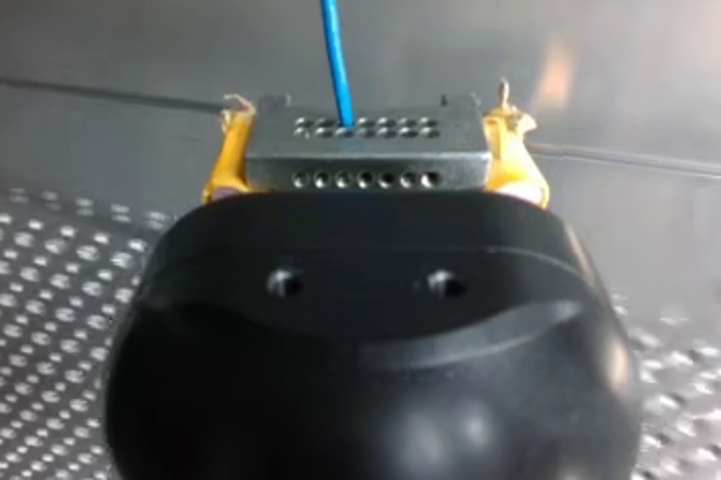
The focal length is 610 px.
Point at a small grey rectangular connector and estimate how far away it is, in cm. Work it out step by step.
Location: (414, 148)
Endpoints: (250, 142), (487, 142)
Span in pixels = 487 - 250 = 237 px
Real span ~ 4.8 cm
Depth = focal length * real span / span in pixels = 610 * 4.8 / 237 = 12.4 cm
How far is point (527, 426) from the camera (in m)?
0.069
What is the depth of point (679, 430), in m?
0.239
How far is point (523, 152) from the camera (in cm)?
13.1
